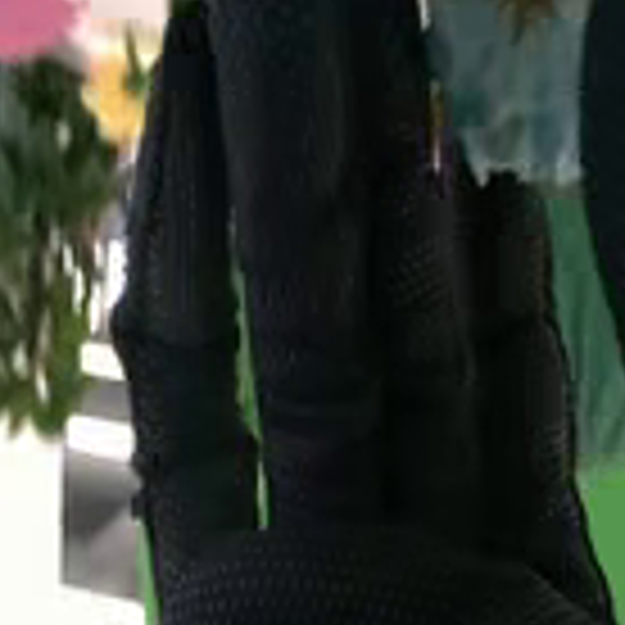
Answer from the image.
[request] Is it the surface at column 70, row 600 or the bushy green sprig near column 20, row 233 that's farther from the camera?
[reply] the surface at column 70, row 600
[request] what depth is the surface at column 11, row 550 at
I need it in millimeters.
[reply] 2907 mm
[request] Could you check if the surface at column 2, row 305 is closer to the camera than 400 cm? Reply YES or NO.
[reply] YES
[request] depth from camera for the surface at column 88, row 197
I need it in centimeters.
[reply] 253.9 cm
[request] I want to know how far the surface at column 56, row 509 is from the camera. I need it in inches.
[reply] 126.1 in
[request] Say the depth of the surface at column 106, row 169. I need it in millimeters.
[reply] 2534 mm
